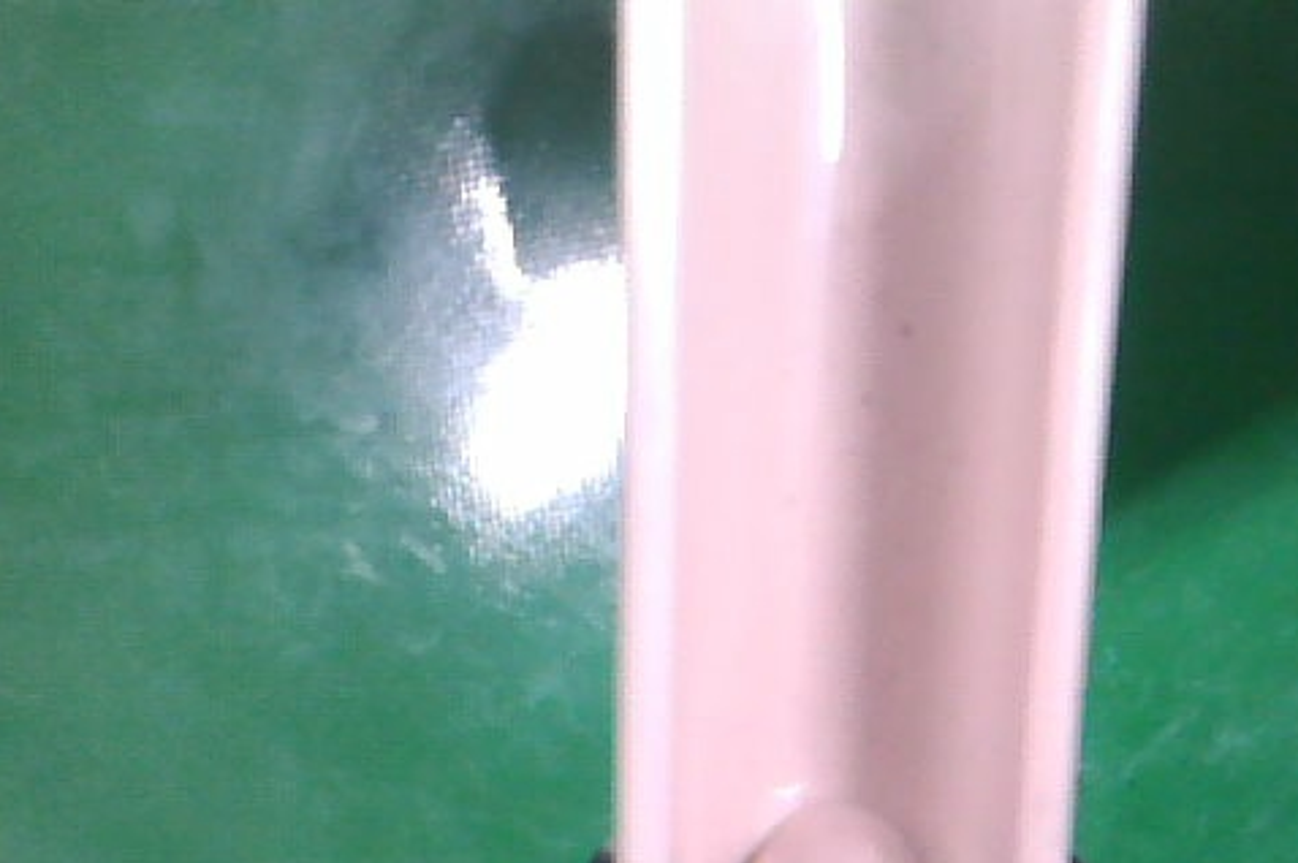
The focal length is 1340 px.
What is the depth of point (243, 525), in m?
0.18
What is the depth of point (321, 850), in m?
0.21
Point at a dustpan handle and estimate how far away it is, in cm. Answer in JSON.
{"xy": [875, 191], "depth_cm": 10.8}
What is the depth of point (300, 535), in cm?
18.4
